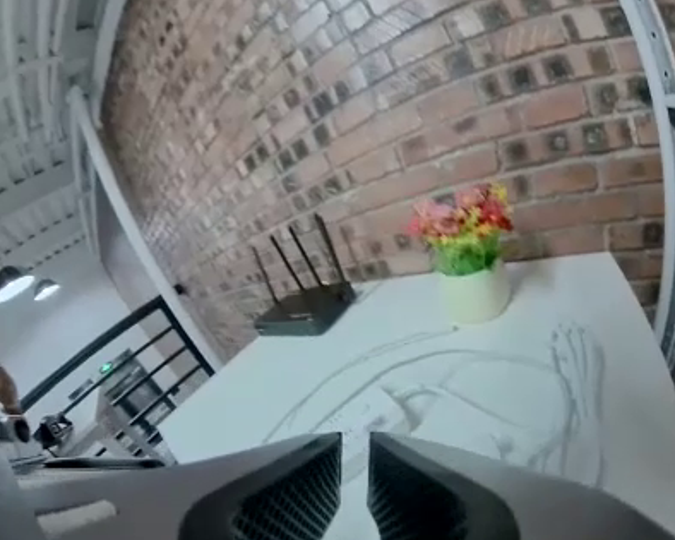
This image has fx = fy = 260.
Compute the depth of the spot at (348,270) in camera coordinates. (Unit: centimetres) Close to 73.5 centimetres.
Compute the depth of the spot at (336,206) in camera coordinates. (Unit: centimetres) Close to 66.2 centimetres.
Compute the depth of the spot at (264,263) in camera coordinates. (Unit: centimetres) Close to 96.0 centimetres.
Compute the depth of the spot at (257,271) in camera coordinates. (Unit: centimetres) Close to 101.6 centimetres.
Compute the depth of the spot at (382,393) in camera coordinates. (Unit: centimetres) Close to 27.7 centimetres.
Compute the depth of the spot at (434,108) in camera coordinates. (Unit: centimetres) Close to 42.9 centimetres.
